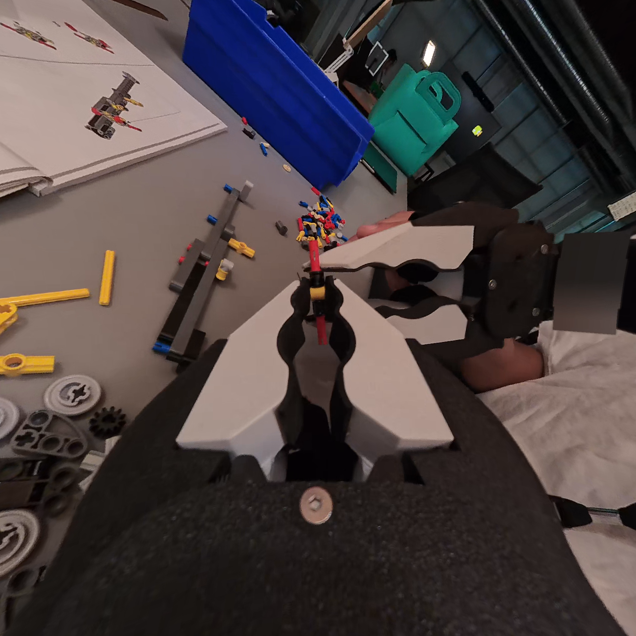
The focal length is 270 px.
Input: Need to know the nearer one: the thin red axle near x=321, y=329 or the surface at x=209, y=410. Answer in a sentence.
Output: Checking the thin red axle near x=321, y=329 against the surface at x=209, y=410, the one with less depth is the surface at x=209, y=410.
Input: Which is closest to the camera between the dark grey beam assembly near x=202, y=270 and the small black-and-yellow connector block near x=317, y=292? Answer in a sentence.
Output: Depth-wise, of the dark grey beam assembly near x=202, y=270 and the small black-and-yellow connector block near x=317, y=292, the nearer is the small black-and-yellow connector block.
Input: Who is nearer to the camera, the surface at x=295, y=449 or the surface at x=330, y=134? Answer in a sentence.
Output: Measured from the camera, the closer of the surface at x=295, y=449 and the surface at x=330, y=134 is the surface at x=295, y=449.
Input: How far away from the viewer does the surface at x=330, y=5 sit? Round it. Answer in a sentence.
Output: The surface at x=330, y=5 has a depth from the camera of 483 centimetres.
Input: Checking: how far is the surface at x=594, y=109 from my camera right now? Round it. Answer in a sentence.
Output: The surface at x=594, y=109 has a depth from the camera of 411 centimetres.
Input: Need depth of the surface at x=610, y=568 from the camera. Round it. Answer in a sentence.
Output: Relative to the camera, the surface at x=610, y=568 sits at a depth of 17 centimetres.
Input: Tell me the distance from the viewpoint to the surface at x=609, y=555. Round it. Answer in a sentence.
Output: The surface at x=609, y=555 appears at a camera distance of 18 centimetres.
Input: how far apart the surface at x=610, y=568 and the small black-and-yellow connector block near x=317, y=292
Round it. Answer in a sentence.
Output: The real-world distance between the surface at x=610, y=568 and the small black-and-yellow connector block near x=317, y=292 is approximately 26 centimetres.
